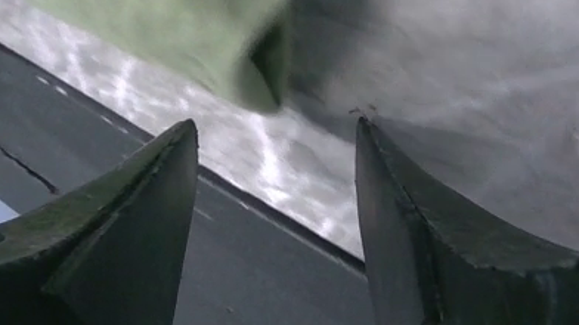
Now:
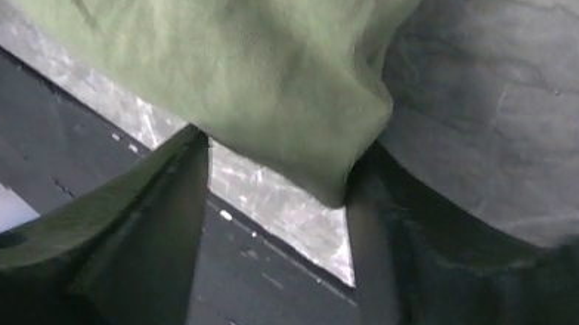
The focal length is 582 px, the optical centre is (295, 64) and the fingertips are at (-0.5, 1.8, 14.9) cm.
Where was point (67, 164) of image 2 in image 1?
out of view
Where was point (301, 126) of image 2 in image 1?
[201, 12]
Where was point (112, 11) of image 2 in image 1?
out of view
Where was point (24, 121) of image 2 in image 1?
out of view
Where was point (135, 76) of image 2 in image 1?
out of view
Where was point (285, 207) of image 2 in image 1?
[209, 133]
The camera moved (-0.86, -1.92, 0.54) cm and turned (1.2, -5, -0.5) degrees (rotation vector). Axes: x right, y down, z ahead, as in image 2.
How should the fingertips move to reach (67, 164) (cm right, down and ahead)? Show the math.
Match in image 1: out of view, so can't triangulate
Depth ≈ 28.6 cm
Right of the camera = (x - centre x) * depth / focal length = (67 - 295) * 28.6 / 582 = -11.2 cm
Down from the camera = (y - centre y) * depth / focal length = (164 - 64) * 28.6 / 582 = 4.9 cm
From the fingertips = (right, down, depth) - fingertips = (-11.2, 4.9, 28.6) - (-0.5, 1.8, 14.9) = (-10.7, 3.1, 13.7) cm
If I closed now, would that point be between the fingertips? no
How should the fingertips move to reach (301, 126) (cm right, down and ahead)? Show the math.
Match in image 1: (201, 12)
Lens distortion: small
With the camera's turn undone = (201, 12) rotated by (-1.2, 5, 0.5) degrees = (253, 24)
Parallax in y = 24 - 126 = -102 px
Pixels from centre = 24 - 64 = -40 px
Depth = (focal length * move down - pixels from centre * move ahead) / parallax = (582 * (-1.92) - (-40) * 0.54) / (-102) = (-1117.44 - (-21.6)) / (-102) = -1095.84 / (-102) = 10.7 cm
Right of the camera = (x - centre x) * depth / focal length = (301 - 295) * 10.7 / 582 = 0.1 cm
Down from the camera = (y - centre y) * depth / focal length = (126 - 64) * 10.7 / 582 = 1.1 cm
From the fingertips = (right, down, depth) - fingertips = (0.1, 1.1, 10.7) - (-0.5, 1.8, 14.9) = (0.6, -0.7, -4.2) cm
If I closed now, would that point be between the fingertips? no
